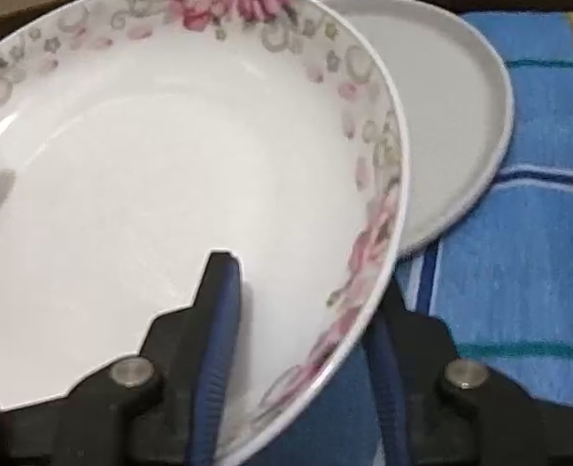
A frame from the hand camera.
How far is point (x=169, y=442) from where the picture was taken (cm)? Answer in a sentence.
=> The estimated depth of point (x=169, y=442) from the camera is 7.5 centimetres.
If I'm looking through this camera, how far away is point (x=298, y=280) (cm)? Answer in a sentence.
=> The distance between the lens and point (x=298, y=280) is 13.4 centimetres.
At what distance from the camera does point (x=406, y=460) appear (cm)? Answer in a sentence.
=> From the viewpoint of this photo, point (x=406, y=460) is 7.4 centimetres away.
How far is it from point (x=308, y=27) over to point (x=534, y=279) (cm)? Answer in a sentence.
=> The estimated distance from point (x=534, y=279) to point (x=308, y=27) is 12.2 centimetres.
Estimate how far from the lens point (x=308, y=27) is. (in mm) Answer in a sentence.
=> The distance from the camera to point (x=308, y=27) is 151 millimetres.
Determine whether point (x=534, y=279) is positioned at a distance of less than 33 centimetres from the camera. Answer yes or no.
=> Yes
